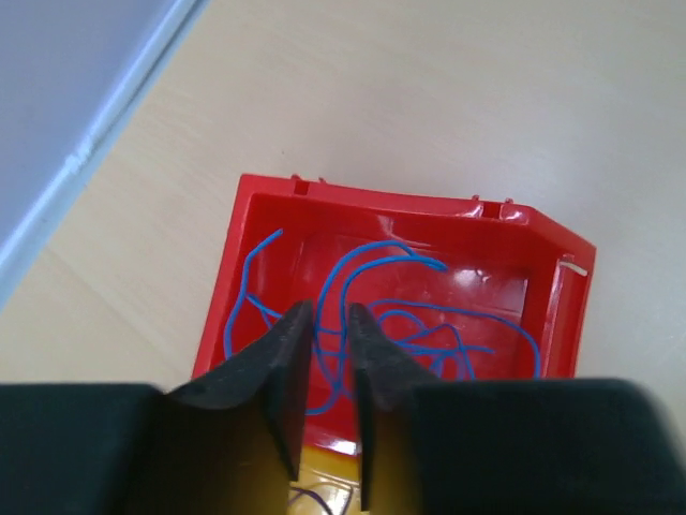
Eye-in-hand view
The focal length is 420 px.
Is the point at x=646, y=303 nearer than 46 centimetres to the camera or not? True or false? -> True.
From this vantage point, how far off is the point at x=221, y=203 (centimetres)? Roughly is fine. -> Its depth is about 30 centimetres.
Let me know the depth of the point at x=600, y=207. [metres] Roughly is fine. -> I'd estimate 0.24 metres.
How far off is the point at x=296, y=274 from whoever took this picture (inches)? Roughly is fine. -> The depth is 11 inches.
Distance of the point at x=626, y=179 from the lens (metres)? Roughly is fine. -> I'd say 0.24 metres.
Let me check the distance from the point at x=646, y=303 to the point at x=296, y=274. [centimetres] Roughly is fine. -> Straight line: 20 centimetres.
